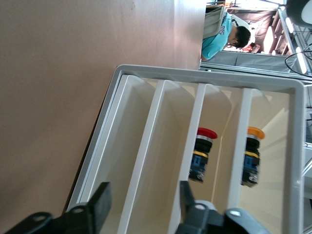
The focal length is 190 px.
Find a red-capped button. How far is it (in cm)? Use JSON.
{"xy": [202, 156], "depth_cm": 26.7}
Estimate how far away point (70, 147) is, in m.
0.260
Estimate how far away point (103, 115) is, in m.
0.302
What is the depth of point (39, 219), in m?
0.103
